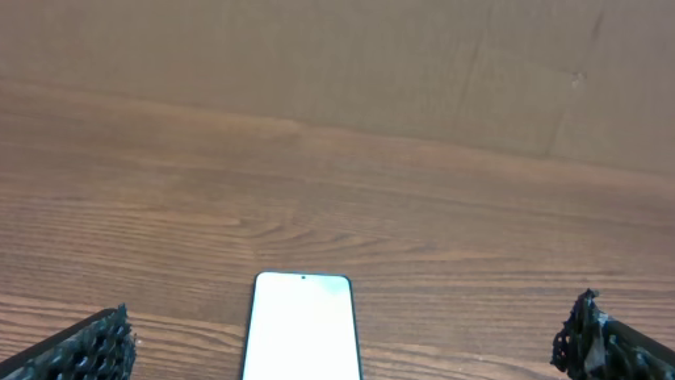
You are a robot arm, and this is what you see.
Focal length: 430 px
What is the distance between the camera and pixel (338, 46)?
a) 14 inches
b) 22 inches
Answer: b)
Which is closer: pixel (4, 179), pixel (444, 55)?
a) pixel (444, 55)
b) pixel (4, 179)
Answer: b)
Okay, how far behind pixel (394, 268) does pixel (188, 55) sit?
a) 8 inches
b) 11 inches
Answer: a)
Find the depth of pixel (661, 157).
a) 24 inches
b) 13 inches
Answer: a)
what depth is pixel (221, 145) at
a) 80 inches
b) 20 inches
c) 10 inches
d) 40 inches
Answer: b)
